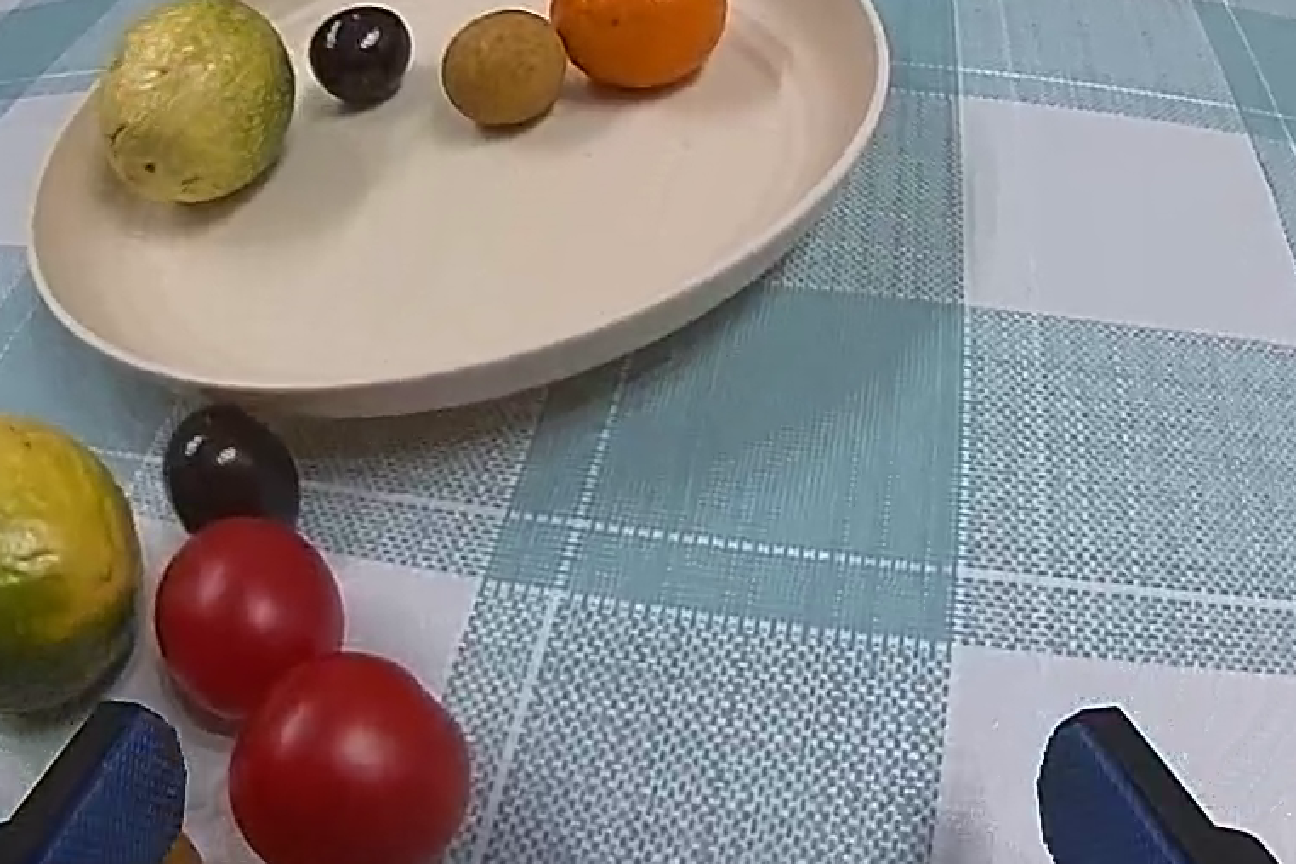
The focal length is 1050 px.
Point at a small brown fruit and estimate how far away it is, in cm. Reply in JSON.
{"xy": [502, 68], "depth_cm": 22.1}
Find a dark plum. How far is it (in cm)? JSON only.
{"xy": [359, 53], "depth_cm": 23.9}
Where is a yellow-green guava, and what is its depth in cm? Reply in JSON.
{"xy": [199, 96], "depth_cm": 20.5}
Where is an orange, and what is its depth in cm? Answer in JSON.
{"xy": [642, 12], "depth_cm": 22.1}
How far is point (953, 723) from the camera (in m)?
0.138
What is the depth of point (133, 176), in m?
0.214
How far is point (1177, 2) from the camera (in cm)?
25.8
